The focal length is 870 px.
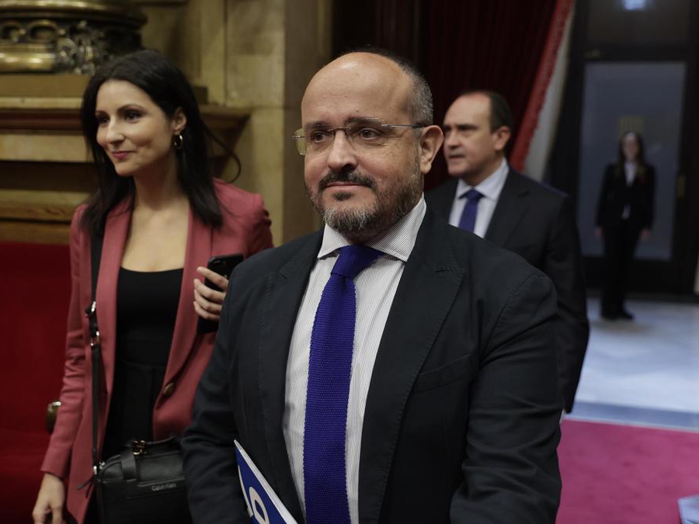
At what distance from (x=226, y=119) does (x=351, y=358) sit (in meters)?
2.43

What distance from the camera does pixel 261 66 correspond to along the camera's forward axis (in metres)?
3.88

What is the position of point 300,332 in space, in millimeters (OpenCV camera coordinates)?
(-87, 126, 1556)

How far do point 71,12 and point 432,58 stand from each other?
6.61ft

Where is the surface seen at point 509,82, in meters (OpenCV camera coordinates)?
(0.88, -0.98, 4.78)

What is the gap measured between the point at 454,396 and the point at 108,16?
114 inches

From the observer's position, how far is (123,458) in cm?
203

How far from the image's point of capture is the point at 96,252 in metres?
2.27

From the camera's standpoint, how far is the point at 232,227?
7.56ft

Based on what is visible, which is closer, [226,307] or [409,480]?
[409,480]

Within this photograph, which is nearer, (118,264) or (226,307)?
(226,307)

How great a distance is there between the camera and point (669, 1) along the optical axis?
32.1 feet

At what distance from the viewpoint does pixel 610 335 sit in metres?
8.17

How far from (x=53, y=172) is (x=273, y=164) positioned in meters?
0.99

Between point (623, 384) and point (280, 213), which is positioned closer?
point (280, 213)

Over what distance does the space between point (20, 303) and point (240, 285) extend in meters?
1.98

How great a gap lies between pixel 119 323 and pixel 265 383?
834 millimetres

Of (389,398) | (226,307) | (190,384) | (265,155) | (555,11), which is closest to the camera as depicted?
(389,398)

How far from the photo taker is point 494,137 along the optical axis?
3514 mm

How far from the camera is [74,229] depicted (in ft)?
7.69

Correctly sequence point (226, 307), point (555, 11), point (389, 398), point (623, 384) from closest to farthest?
point (389, 398)
point (226, 307)
point (555, 11)
point (623, 384)

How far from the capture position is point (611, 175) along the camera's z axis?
29.5 ft

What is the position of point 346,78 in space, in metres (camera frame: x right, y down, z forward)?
(0.00, -0.30, 1.44)
